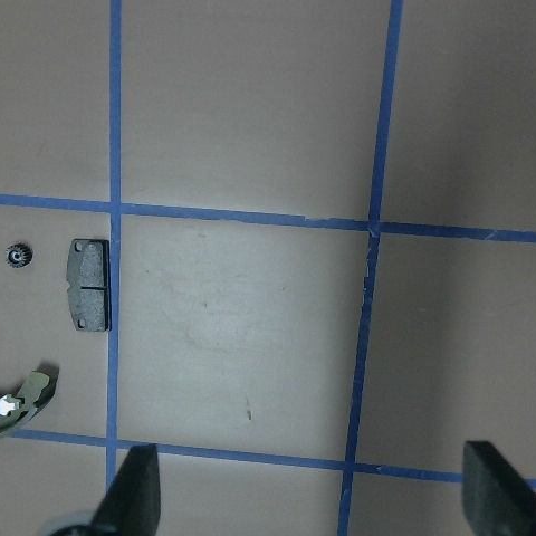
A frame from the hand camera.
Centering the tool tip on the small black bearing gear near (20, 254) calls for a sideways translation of 24.8 centimetres to the left.
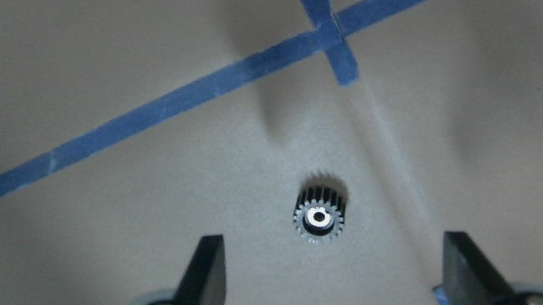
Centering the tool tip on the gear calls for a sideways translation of 0.3 centimetres to the left.
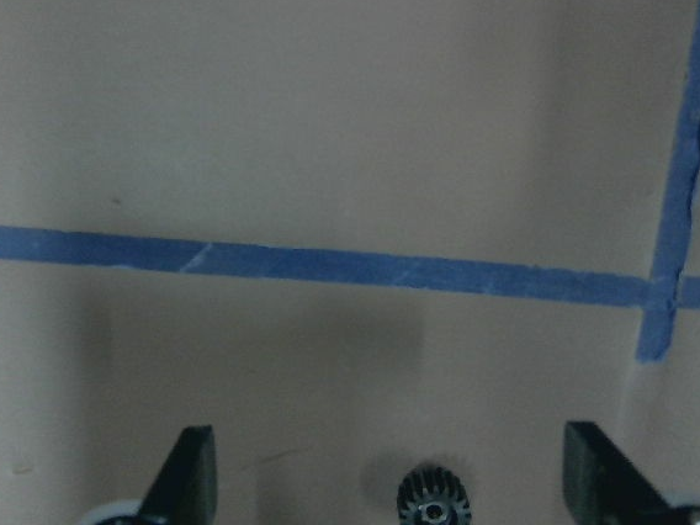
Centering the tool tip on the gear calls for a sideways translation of 1.5 centimetres to the right.
